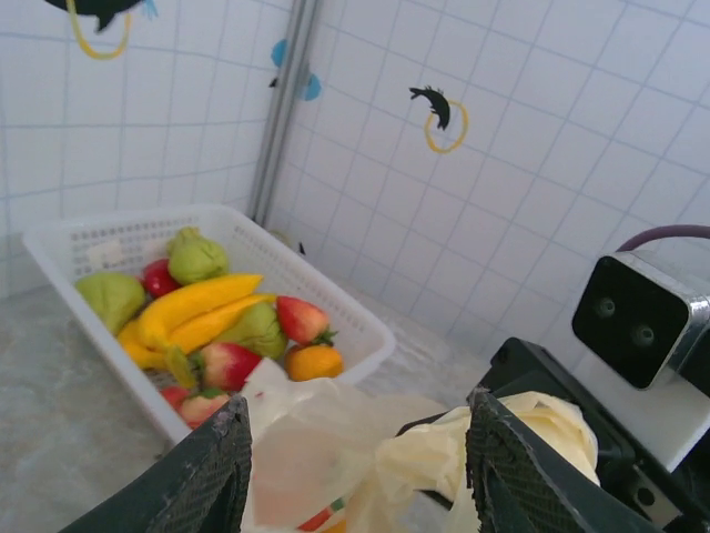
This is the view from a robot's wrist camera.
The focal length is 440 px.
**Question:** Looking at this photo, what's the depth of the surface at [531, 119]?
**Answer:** 63.1 cm

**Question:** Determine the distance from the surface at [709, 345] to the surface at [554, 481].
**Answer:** 12.8 cm

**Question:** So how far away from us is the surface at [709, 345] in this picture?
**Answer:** 14.6 cm

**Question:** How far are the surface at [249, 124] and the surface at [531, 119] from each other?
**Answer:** 46.2 cm

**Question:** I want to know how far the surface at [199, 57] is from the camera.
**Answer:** 59.7 cm

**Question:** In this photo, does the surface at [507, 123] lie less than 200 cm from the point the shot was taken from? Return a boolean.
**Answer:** true

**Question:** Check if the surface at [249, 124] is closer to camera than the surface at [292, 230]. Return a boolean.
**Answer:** true

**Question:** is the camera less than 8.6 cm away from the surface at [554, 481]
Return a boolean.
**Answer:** true

